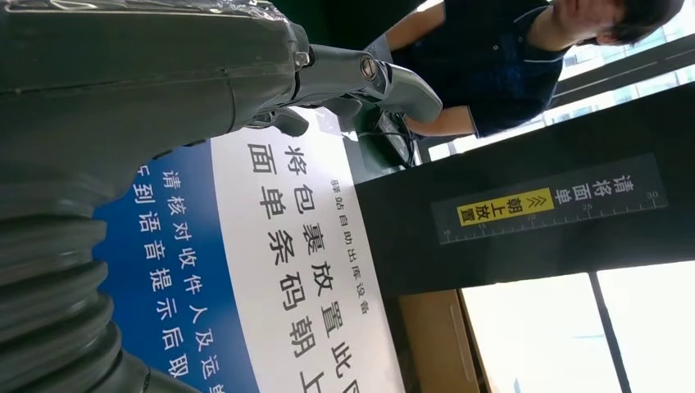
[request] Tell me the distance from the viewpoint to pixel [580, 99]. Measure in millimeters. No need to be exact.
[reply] 2939
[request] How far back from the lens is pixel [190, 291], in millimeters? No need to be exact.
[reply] 237
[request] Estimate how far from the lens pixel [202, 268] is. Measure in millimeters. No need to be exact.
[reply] 250
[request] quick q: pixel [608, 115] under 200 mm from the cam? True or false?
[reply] False.
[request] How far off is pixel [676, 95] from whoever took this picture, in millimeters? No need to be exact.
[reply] 301
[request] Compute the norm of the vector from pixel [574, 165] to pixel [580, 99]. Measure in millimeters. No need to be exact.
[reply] 3216
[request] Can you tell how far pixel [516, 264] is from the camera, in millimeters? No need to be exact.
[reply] 377
